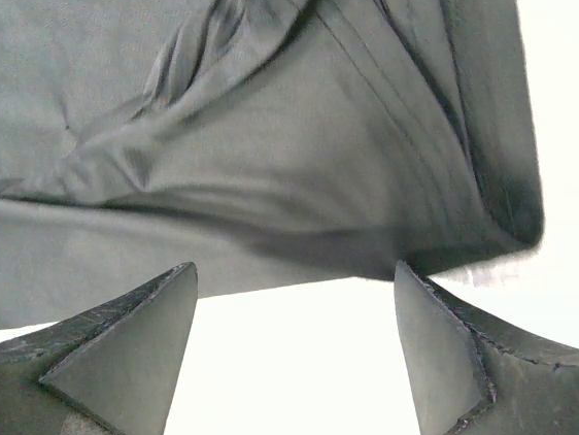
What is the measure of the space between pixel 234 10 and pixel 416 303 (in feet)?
0.401

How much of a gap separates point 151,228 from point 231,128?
3.05 inches

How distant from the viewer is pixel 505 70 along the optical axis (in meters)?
0.119

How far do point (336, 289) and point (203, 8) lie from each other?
0.409ft

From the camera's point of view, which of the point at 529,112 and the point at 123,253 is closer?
the point at 529,112

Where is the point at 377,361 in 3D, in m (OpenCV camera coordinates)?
(0.039, 0.064, 0.179)

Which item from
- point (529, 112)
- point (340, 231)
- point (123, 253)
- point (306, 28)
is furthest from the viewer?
point (123, 253)

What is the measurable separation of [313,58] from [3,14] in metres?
0.169

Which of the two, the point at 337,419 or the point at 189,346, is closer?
the point at 337,419

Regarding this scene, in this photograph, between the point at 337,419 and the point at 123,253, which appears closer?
the point at 337,419

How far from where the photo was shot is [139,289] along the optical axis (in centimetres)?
11.7

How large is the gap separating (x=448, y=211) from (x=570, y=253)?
41mm

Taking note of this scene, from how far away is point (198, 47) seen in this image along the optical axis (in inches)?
6.46

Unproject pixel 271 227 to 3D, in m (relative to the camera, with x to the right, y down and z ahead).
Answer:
(-0.008, 0.004, 0.179)

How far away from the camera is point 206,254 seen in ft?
0.666

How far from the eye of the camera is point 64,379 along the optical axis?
0.233 feet

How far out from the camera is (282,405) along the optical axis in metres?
0.218

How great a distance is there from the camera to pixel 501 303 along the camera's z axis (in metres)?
0.144

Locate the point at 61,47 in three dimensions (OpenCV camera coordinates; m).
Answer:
(-0.109, -0.081, 0.198)

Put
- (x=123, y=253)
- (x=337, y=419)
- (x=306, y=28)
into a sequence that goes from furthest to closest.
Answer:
(x=123, y=253) > (x=337, y=419) > (x=306, y=28)

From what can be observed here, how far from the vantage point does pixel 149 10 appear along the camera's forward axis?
168 millimetres

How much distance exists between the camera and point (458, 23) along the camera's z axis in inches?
4.73

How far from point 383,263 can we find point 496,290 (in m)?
0.042
